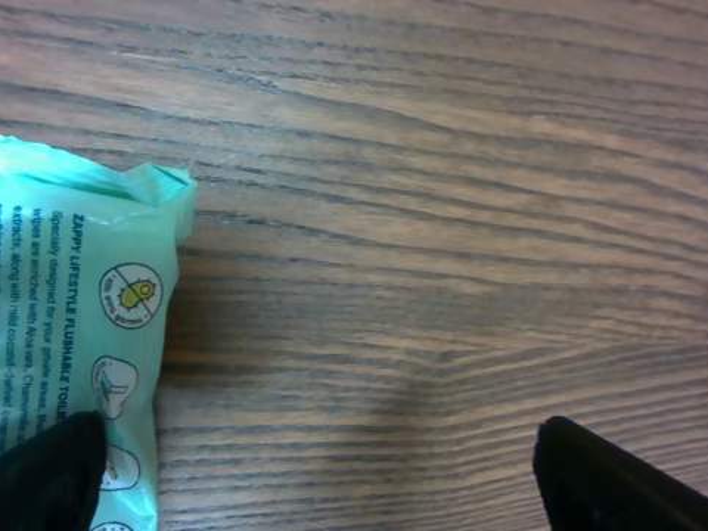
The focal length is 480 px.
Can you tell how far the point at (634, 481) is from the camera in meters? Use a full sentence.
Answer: The camera sees the point at (634, 481) at a depth of 0.069 m.
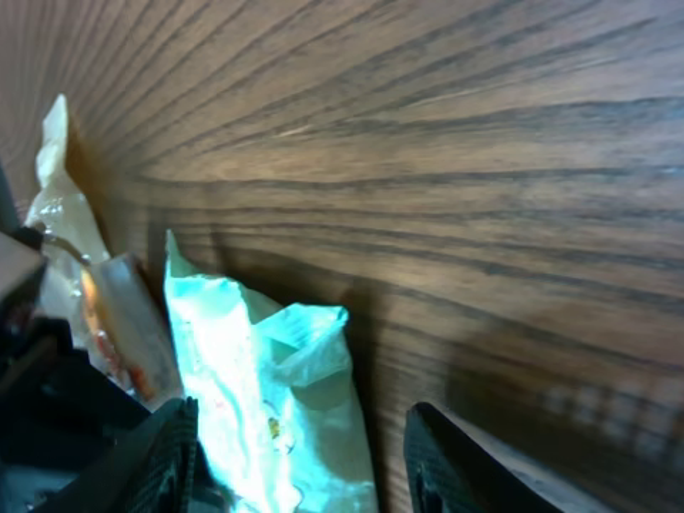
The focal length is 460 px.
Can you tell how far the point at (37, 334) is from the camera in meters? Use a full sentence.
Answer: The camera sees the point at (37, 334) at a depth of 0.182 m.
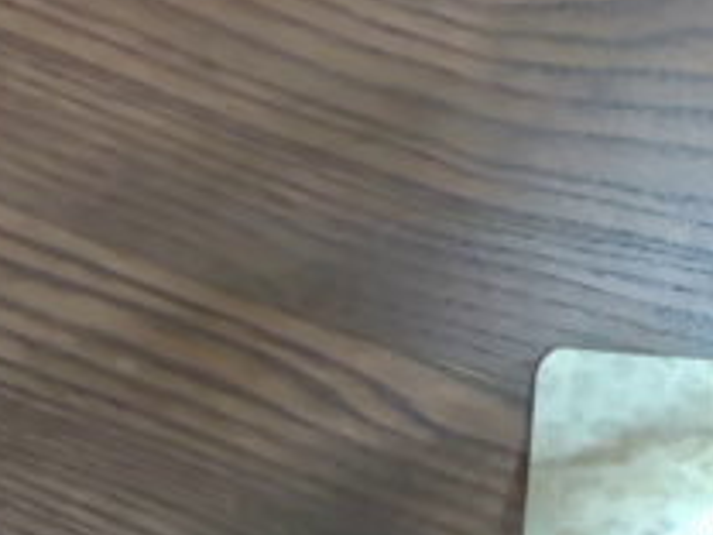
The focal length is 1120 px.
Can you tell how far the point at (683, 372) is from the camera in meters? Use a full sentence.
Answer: The camera sees the point at (683, 372) at a depth of 0.261 m.
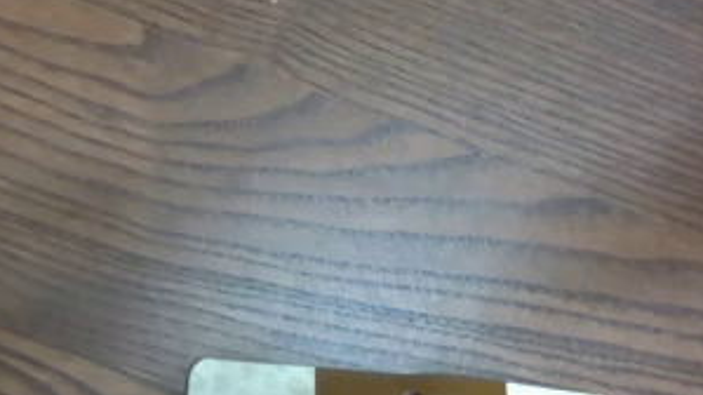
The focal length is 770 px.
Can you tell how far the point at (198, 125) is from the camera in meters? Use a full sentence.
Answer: The camera sees the point at (198, 125) at a depth of 0.277 m.
